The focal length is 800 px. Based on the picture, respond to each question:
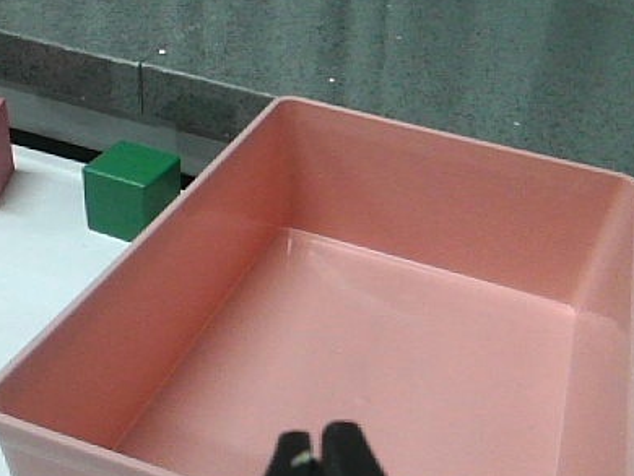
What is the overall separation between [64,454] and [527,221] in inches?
13.41

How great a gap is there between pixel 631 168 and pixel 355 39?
246 millimetres

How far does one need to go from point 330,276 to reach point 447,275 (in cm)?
8.4

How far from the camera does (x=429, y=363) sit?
483 millimetres

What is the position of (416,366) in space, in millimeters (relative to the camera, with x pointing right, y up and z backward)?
(60, -77, -479)

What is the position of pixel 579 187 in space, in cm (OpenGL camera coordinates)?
(16.3, 3.1, -50.2)

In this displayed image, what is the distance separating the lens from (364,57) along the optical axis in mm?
631

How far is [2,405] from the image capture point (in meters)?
0.305

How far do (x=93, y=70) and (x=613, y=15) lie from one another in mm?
502

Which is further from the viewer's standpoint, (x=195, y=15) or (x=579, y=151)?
(x=195, y=15)

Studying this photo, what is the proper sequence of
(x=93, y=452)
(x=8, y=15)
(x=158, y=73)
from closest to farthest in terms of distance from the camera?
(x=93, y=452), (x=158, y=73), (x=8, y=15)

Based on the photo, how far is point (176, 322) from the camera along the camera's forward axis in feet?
1.459

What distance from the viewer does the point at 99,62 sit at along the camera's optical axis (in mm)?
581

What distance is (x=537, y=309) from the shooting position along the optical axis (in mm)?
537

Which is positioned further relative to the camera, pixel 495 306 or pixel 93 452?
pixel 495 306

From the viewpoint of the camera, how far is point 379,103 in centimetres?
56.7

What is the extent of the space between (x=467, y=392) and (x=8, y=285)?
292 millimetres

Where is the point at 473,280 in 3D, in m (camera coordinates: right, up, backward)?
(0.109, -0.029, -0.556)

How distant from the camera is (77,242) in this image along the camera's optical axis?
21.59 inches

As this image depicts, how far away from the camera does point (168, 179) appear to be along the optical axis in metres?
0.556

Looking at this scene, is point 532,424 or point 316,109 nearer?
point 532,424

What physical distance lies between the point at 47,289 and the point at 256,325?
13.5 cm

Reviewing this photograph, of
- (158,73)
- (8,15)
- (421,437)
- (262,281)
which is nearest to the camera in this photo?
(421,437)
